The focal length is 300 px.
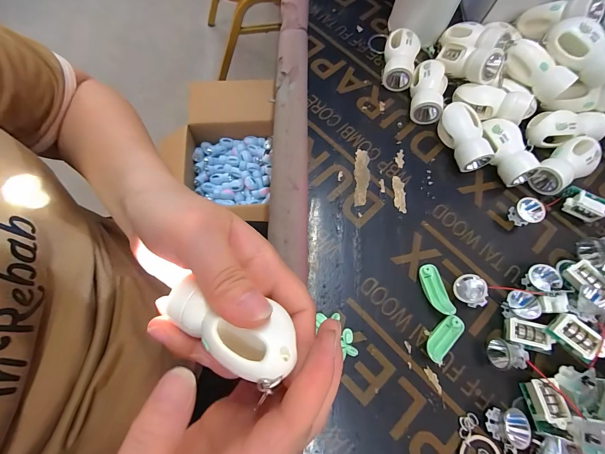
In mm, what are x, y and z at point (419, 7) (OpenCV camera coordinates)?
(131, -246, 337)

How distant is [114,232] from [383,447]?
32.2cm

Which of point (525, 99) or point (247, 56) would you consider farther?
point (247, 56)

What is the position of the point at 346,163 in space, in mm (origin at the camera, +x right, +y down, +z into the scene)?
(42, -61, 289)

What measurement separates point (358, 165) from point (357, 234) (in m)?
0.070

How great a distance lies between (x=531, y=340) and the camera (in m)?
0.223

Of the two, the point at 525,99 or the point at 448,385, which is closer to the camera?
the point at 448,385

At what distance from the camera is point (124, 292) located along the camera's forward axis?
283 mm

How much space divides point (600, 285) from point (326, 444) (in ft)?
0.749

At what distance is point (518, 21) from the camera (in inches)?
12.49

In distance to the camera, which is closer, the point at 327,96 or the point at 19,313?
the point at 19,313

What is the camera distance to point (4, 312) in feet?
0.645

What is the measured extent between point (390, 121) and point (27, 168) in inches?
12.26

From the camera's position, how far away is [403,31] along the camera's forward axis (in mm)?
312

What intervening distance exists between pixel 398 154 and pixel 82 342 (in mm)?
324

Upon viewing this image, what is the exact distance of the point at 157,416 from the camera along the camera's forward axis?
117 millimetres

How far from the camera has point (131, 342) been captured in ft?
0.847

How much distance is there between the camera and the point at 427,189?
0.283 metres

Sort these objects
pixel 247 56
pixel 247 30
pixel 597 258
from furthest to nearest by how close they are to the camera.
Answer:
pixel 247 56 > pixel 247 30 > pixel 597 258

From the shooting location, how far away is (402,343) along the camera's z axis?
234 millimetres

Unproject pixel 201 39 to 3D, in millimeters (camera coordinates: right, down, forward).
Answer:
(-466, -868, 1396)

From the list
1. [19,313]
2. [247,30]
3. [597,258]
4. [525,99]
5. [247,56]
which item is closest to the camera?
[19,313]

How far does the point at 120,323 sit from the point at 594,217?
1.412 ft
